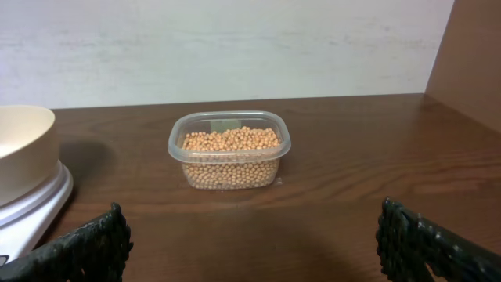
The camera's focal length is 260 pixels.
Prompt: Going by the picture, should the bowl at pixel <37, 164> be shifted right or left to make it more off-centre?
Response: Left.

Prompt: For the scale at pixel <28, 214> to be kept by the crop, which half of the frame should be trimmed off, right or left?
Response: Right.

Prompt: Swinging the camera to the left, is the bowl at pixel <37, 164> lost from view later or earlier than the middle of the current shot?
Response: Later.

